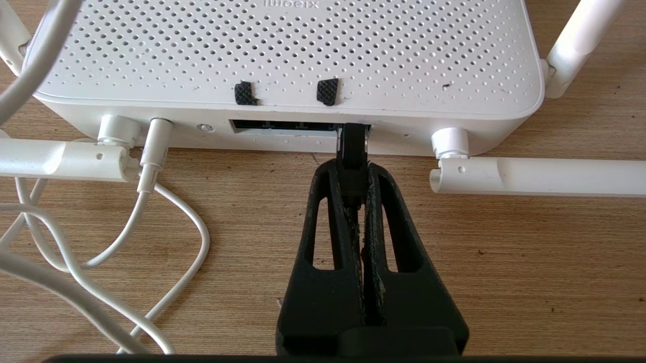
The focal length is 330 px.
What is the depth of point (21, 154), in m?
0.122
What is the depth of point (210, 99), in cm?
12.0
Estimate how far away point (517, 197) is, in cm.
14.7
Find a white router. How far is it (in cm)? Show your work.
Pixel: (261, 71)
Opposite edges: (37, 98), (543, 98)
Size in pixels = 543 − 37 = 506 px
True size ≈ 19.0 cm
Depth = focal length × true size ÷ size in pixels = 330 × 19.0 ÷ 506 = 12.4 cm
